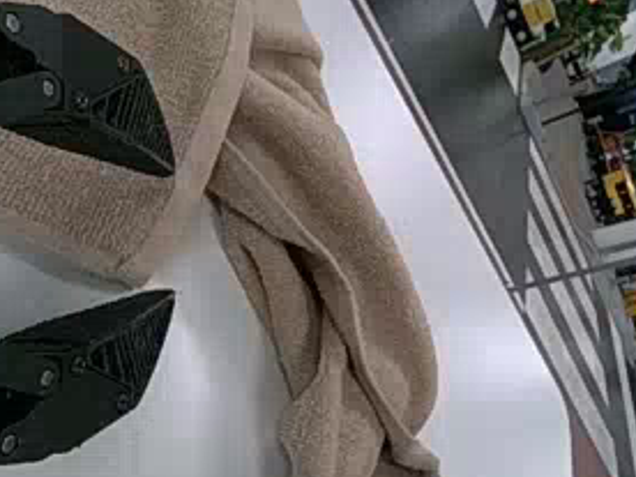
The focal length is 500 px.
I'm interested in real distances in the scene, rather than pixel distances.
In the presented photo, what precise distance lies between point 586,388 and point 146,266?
4897 mm

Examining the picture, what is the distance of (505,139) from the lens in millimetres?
4874

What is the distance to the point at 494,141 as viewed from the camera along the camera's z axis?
4.47 m

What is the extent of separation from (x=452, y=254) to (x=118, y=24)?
1.204 ft

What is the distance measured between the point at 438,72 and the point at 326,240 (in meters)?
3.72

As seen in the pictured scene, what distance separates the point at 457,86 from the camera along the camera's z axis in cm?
399.9

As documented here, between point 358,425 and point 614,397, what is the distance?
589.1cm

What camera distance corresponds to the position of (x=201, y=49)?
0.775 feet

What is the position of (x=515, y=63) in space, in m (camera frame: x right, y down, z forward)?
(2.872, -2.555, 7.053)

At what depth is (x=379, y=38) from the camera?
2.86m

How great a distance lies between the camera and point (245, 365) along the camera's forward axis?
10.30 inches

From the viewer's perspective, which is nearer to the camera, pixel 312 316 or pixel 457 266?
pixel 312 316

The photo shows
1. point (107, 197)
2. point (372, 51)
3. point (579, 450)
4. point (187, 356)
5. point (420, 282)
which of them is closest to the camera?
point (107, 197)

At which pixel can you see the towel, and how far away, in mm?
[91, 201], 203 mm

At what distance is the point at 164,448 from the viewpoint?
8.47 inches

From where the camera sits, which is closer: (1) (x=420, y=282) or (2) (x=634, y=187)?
(1) (x=420, y=282)

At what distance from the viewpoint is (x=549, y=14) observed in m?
7.61

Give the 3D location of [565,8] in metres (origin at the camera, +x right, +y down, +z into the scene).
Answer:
(4.158, -3.874, 8.036)
